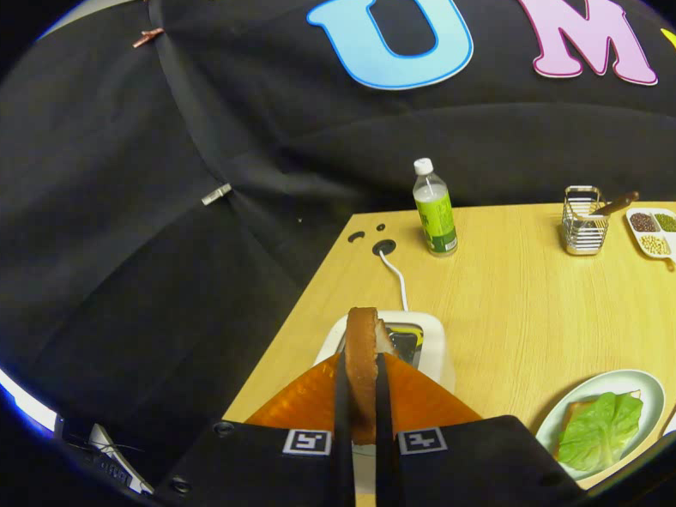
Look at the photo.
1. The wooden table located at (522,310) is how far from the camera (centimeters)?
36.1 cm.
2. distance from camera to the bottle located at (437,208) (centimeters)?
47.6 cm.
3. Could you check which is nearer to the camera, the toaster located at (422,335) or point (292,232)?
The toaster located at (422,335).
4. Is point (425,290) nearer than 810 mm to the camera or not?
Yes.
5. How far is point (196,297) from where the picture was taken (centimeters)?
75.9 cm.
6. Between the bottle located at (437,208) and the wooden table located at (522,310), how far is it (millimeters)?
252 mm.
